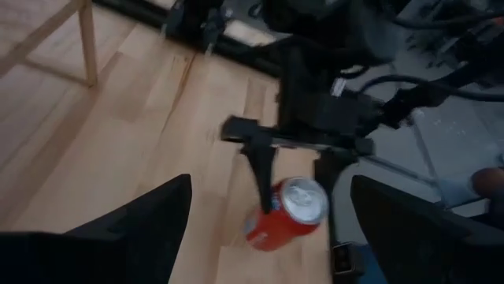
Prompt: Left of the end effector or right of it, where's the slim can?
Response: right

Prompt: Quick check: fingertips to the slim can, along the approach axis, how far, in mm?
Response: 136 mm

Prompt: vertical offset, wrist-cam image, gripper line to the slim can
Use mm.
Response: down: 93 mm

